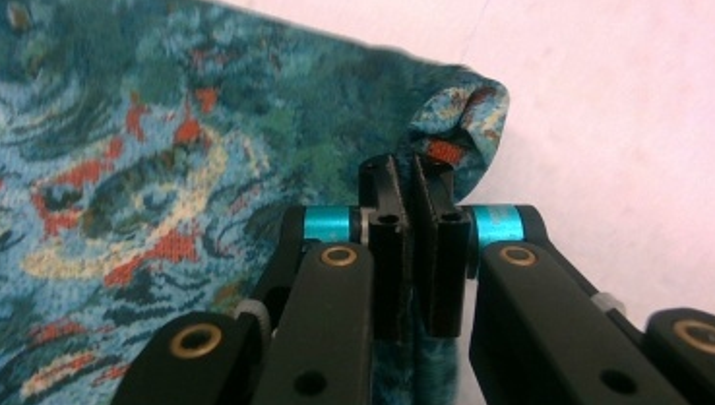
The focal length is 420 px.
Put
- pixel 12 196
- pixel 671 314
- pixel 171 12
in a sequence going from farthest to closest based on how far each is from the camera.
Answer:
pixel 171 12 → pixel 12 196 → pixel 671 314

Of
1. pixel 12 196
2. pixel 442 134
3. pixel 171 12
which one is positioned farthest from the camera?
pixel 171 12

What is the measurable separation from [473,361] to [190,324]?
0.169 feet

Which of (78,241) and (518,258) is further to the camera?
(78,241)

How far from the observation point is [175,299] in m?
0.109

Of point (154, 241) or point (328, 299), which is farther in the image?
point (154, 241)

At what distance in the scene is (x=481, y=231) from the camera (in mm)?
84

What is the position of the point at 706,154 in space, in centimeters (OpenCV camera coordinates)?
(9.9, -1.4, 11.7)

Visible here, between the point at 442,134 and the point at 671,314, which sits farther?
the point at 442,134

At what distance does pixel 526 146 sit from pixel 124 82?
12.9 cm

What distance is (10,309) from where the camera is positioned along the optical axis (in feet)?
0.362

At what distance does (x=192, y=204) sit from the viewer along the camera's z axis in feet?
0.391

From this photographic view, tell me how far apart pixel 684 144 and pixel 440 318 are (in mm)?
93

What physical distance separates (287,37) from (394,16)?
0.125 feet

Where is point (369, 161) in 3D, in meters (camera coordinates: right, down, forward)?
(0.003, -0.010, 0.102)

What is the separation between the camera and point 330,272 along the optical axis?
70mm

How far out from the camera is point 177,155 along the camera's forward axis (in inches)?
4.93

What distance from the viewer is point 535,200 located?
4.54 inches

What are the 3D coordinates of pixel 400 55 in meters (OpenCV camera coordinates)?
(0.013, -0.046, 0.131)

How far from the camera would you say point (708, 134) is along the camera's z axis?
0.119 meters

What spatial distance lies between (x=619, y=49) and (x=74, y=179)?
174mm

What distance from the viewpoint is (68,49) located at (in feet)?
0.475

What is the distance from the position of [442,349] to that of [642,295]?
0.056 meters
